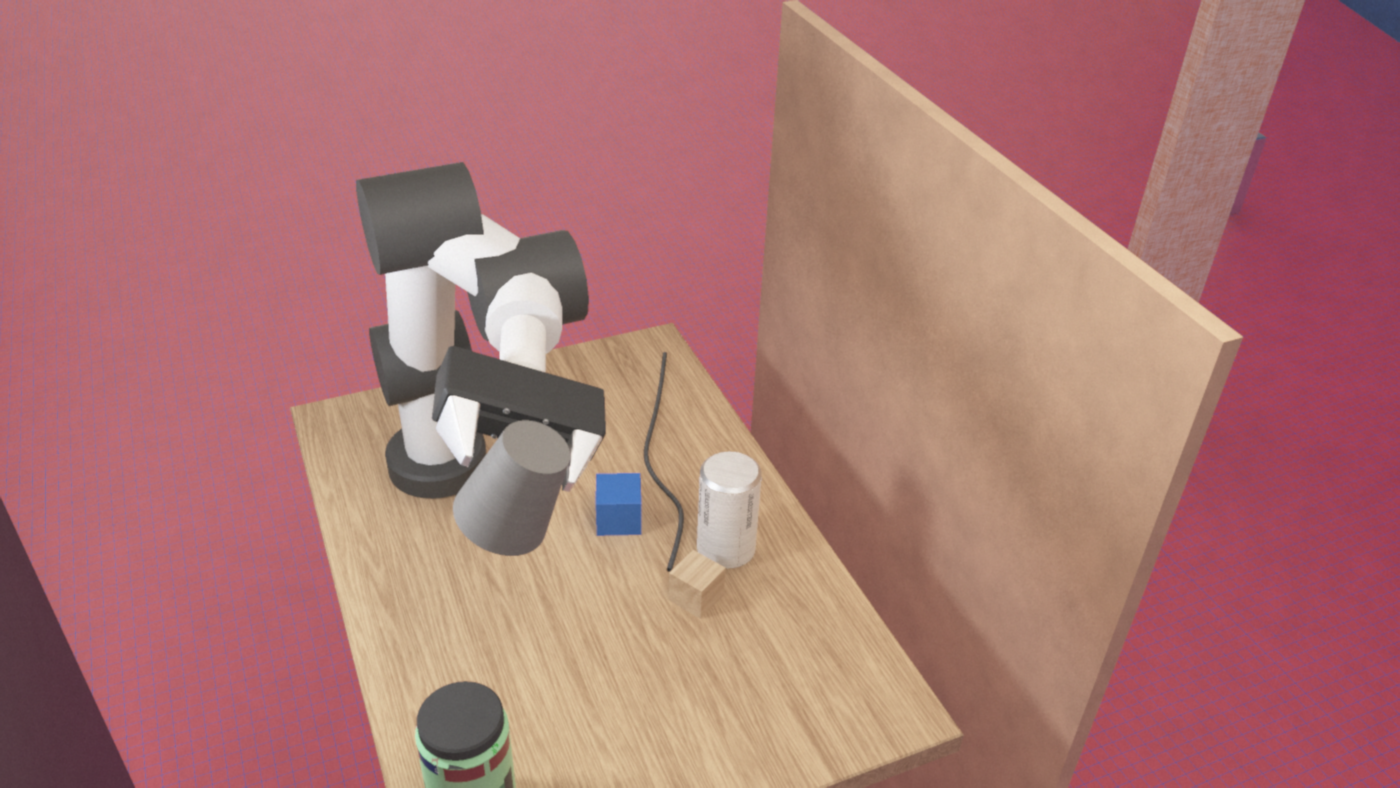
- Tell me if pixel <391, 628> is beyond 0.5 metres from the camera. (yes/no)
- yes
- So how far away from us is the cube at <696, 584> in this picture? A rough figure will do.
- 1.2 metres from the camera.
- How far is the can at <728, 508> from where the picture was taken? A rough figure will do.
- Approximately 1.3 metres.
